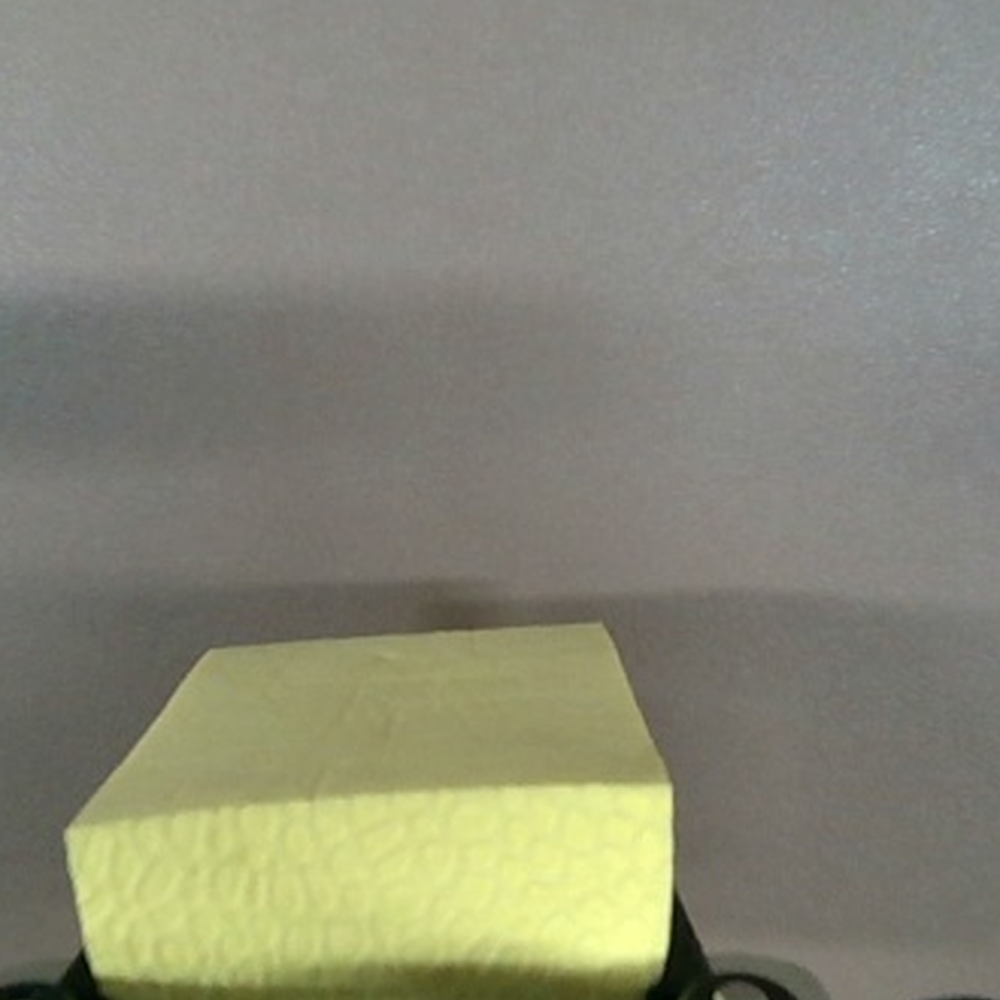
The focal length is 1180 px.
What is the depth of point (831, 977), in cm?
22.6
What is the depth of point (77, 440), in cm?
22.2
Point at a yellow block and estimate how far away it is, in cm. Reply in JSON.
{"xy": [374, 865], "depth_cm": 11.7}
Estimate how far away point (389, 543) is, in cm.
22.0
